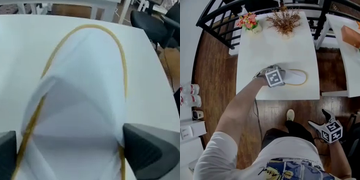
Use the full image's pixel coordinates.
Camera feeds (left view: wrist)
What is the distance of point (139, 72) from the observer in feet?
0.611

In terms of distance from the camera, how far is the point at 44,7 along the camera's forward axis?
68.68 inches

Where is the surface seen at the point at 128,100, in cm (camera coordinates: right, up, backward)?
(5.4, -1.5, -15.6)

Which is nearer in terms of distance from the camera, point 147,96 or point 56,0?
point 147,96

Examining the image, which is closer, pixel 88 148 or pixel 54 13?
pixel 88 148

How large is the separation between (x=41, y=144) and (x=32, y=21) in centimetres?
26.0

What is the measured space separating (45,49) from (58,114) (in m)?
0.129

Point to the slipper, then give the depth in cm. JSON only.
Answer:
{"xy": [82, 108], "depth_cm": 10.1}

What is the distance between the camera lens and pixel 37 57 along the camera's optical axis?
16.1cm

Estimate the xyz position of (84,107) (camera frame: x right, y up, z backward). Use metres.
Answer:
(-0.005, -0.016, -0.101)

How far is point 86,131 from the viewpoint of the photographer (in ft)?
0.339

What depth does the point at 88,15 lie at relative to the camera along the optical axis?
1.931 meters

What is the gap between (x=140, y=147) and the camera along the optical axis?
3.53 inches

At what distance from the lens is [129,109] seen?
0.150 meters

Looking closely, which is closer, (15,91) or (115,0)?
(15,91)

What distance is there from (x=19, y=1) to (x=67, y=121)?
641 mm

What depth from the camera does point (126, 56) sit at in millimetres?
200

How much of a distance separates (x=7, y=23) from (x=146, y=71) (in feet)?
1.063
